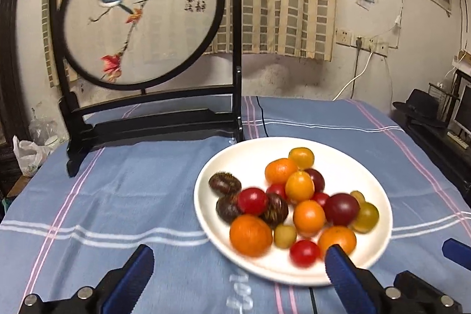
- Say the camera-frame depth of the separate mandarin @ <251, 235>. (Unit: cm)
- 20.4 centimetres
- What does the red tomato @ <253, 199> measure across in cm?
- 3.1 centimetres
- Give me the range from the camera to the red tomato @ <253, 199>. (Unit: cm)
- 22.3 centimetres
